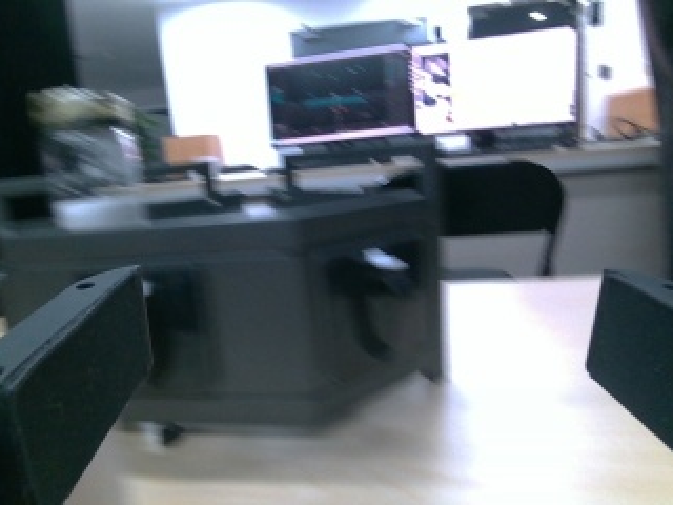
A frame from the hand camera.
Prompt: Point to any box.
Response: [226, 285]

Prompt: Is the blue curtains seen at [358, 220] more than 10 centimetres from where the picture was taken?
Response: not visible

